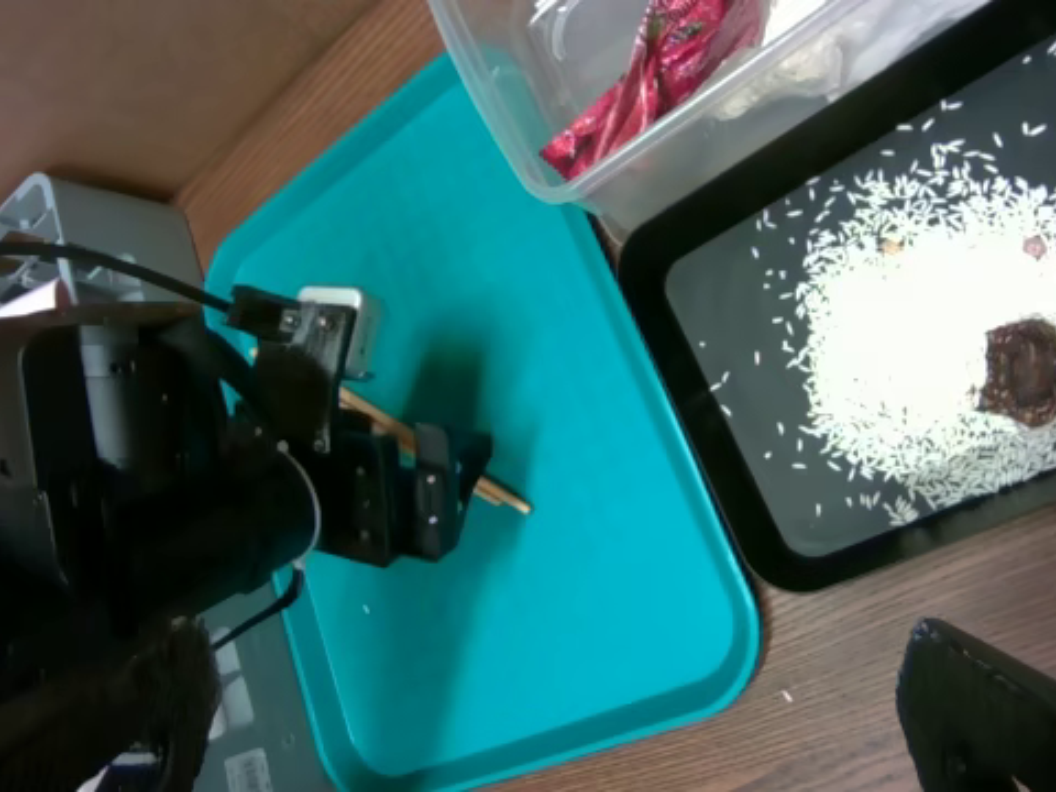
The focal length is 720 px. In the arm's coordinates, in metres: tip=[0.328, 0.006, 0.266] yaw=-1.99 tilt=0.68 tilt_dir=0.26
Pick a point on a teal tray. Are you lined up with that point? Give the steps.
Teal tray: at (504, 658)
Going straight down, the gripper lands at: (820, 511)
Gap right in the image ≈ -0.174 m
Gap up in the image ≈ -0.092 m
Image right, in the arm's axes = (cos(yaw), sin(yaw)) = (cos(-1.99), sin(-1.99)) = (-0.407, -0.913)
Image up, in the arm's axes = (-sin(yaw), cos(yaw)) = (0.913, -0.407)
Move = gap right * image right + gap up * image up = -0.174 * (-0.407, -0.913) + (-0.092) * (0.913, -0.407) = (-0.013, 0.196) m
Target = tip + move = (0.328, 0.006) + (-0.013, 0.196) = (0.315, 0.202) m
Length of the move = sqrt((-0.013)^2 + 0.196^2) = 0.196 m
Lined up (within 0.02 m)? 0.196 >= 0.02, so no
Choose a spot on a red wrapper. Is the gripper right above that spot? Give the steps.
Red wrapper: at (608, 124)
Going straight down, the gripper lands at: (820, 511)
Gap right in the image ≈ -0.078 m
Gap up in the image ≈ 0.175 m
Image right, in the arm's axes = (cos(yaw), sin(yaw)) = (cos(-1.99), sin(-1.99)) = (-0.407, -0.913)
Image up, in the arm's axes = (-sin(yaw), cos(yaw)) = (0.913, -0.407)
Move = gap right * image right + gap up * image up = -0.078 * (-0.407, -0.913) + 0.175 * (0.913, -0.407) = (0.192, 0.000) m
Target = tip + move = (0.328, 0.006) + (0.192, 0.000) = (0.520, 0.006) m
Length of the move = sqrt(0.192^2 + 0.000^2) = 0.192 m
Lined up (within 0.02 m)? 0.192 >= 0.02, so no
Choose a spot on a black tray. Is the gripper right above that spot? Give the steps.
Black tray: at (837, 130)
Going straight down, the gripper lands at: (820, 511)
Gap right in the image ≈ 0.014 m
Gap up in the image ≈ 0.175 m
Image right, in the arm's axes = (cos(yaw), sin(yaw)) = (cos(-1.99), sin(-1.99)) = (-0.407, -0.913)
Image up, in the arm's axes = (-sin(yaw), cos(yaw)) = (0.913, -0.407)
Move = gap right * image right + gap up * image up = 0.014 * (-0.407, -0.913) + 0.175 * (0.913, -0.407) = (0.154, -0.084) m
Target = tip + move = (0.328, 0.006) + (0.154, -0.084) = (0.482, -0.078) m
Length of the move = sqrt(0.154^2 + (-0.084)^2) = 0.175 m
Lined up (within 0.02 m)? 0.175 >= 0.02, so no
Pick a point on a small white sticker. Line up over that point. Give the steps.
Small white sticker: at (256, 760)
Going straight down, the gripper lands at: (820, 511)
Gap right in the image ≈ -0.310 m
Gap up in the image ≈ -0.156 m
Image right, in the arm's axes = (cos(yaw), sin(yaw)) = (cos(-1.99), sin(-1.99)) = (-0.407, -0.913)
Image up, in the arm's axes = (-sin(yaw), cos(yaw)) = (0.913, -0.407)
Move = gap right * image right + gap up * image up = -0.310 * (-0.407, -0.913) + (-0.156) * (0.913, -0.407) = (-0.016, 0.347) m
Target = tip + move = (0.328, 0.006) + (-0.016, 0.347) = (0.312, 0.353) m
Length of the move = sqrt((-0.016)^2 + 0.347^2) = 0.347 m
Lined up already (within 0.02 m)? 0.347 >= 0.02, so no
